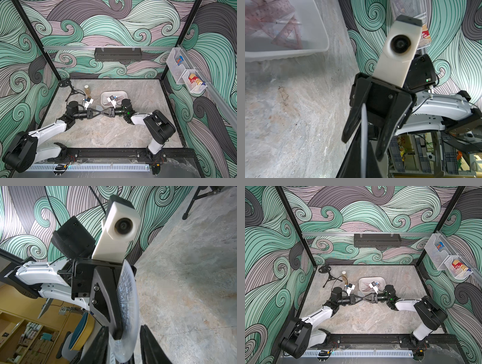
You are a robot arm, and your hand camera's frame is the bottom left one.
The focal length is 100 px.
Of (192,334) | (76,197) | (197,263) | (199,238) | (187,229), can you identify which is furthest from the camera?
(76,197)

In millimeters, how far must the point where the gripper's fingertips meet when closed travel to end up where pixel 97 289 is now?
62

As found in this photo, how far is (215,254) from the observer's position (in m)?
0.23

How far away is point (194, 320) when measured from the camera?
204 mm

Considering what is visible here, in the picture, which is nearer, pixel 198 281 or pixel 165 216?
pixel 198 281

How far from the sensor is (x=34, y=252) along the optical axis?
699mm

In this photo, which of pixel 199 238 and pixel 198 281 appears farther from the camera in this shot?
pixel 199 238

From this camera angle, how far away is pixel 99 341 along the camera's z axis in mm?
74

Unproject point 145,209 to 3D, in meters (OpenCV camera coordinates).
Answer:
(0.150, -0.334, 0.538)

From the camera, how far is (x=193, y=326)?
19.9cm

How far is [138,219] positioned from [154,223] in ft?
1.73

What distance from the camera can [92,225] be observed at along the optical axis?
589mm

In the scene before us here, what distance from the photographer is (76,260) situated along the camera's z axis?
0.15m

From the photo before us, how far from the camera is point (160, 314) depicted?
28.6cm

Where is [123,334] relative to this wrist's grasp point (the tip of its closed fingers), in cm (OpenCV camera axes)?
(0.0, 0.1, -0.4)

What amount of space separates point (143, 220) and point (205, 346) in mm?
567

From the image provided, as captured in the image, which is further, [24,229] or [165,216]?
[24,229]

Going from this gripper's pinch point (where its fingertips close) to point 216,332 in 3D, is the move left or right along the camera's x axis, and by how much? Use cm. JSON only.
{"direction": "right", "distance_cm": 16.5}

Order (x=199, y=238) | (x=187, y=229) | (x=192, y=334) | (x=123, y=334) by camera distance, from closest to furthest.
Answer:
(x=123, y=334) → (x=192, y=334) → (x=199, y=238) → (x=187, y=229)

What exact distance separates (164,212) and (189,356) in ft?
1.97

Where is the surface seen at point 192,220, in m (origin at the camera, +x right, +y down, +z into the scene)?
(0.268, -0.183, 0.346)

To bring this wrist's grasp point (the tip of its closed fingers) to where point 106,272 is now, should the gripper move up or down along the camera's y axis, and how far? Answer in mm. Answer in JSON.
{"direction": "up", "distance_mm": 52}

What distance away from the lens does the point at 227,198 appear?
0.26m

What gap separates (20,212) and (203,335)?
92.2 centimetres

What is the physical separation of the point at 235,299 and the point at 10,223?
39.44 inches

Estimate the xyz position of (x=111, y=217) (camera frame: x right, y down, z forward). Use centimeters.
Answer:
(-0.8, -6.5, 11.9)

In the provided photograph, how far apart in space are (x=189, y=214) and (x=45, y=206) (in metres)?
0.71
